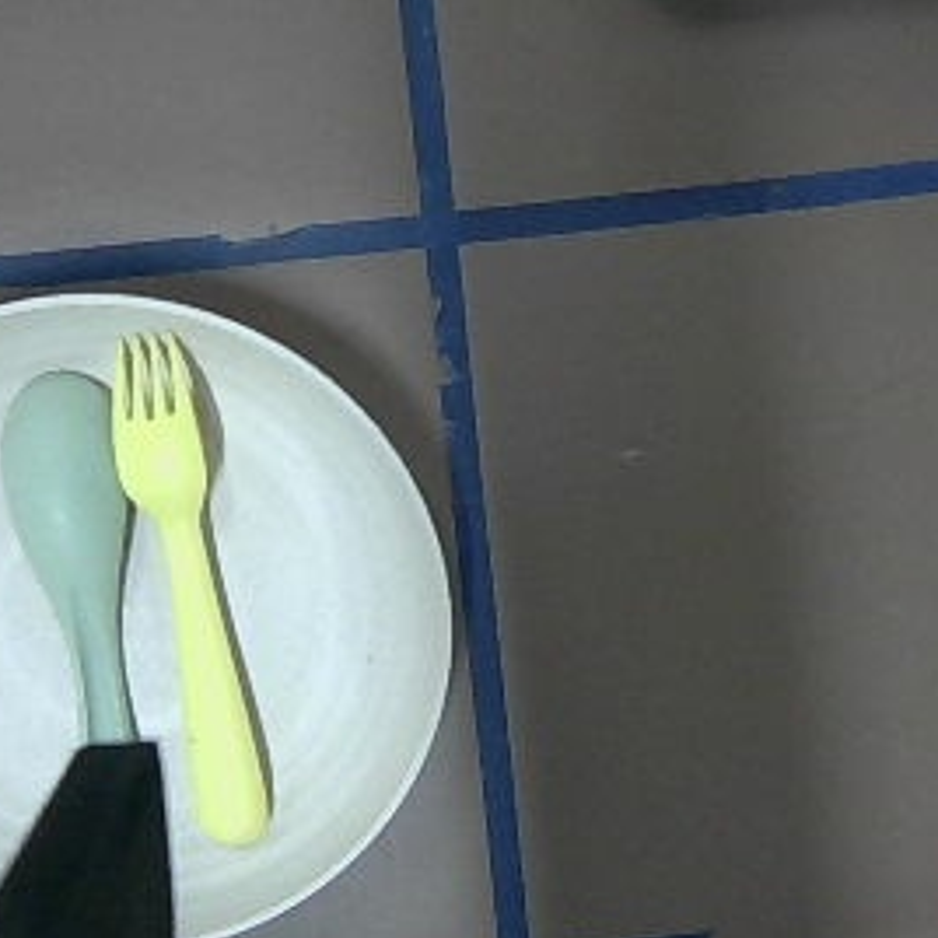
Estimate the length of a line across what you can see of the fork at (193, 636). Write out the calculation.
Real span ≈ 15.3 cm
Edge pixels: (138, 338), (233, 844)
Span in the image = √((233 − 138)² + (844 − 338)²) = 515 px
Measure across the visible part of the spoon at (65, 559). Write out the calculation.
Real span ≈ 2.6 cm
Edge pixels: (32, 566), (125, 549)
Span in the image = √((125 − 32)² + (566 − 549)²) = 95 px
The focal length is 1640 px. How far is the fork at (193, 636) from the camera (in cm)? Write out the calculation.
Distance = focal length × real span / span in the image = 1640 × 15.3 / 515 = 48.7 cm
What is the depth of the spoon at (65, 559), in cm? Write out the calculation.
Distance = focal length × real span / span in the image = 1640 × 2.6 / 95 = 44.9 cm
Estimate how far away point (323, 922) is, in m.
0.512
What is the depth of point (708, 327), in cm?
48.5
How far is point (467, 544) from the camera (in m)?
0.494
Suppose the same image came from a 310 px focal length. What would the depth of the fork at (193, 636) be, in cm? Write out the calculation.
Distance = focal length × real span / span in the image = 310 × 15.3 / 515 = 9.2 cm
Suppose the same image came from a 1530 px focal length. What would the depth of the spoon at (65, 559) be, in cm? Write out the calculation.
Distance = focal length × real span / span in the image = 1530 × 2.6 / 95 = 41.9 cm
